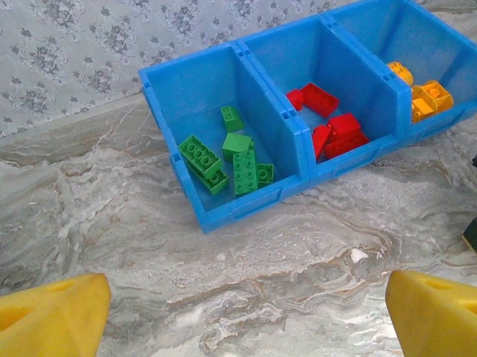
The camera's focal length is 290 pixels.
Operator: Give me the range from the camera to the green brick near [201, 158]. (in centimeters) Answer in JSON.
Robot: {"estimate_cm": 41.5}
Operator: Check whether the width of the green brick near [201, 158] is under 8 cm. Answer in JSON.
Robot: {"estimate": true}
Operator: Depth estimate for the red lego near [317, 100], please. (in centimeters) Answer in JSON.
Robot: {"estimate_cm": 49.5}
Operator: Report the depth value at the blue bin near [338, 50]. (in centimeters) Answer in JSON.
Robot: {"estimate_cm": 44.5}
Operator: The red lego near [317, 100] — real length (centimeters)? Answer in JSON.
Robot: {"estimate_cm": 6.7}
